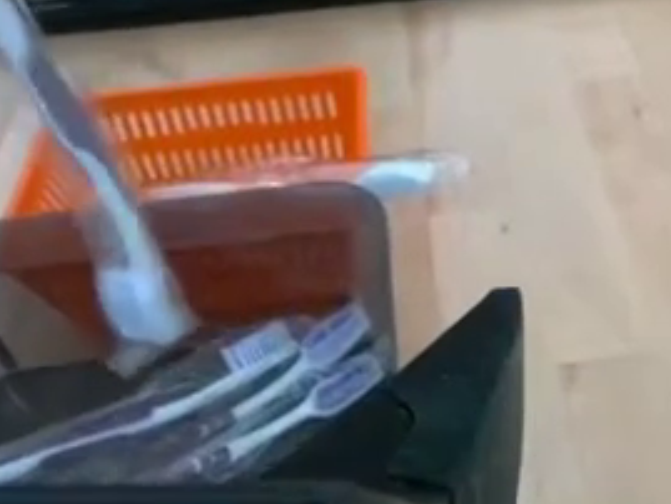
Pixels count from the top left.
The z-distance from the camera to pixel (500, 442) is 77 millimeters.
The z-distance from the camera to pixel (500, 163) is 426 millimeters.
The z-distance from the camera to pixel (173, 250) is 345 millimeters.
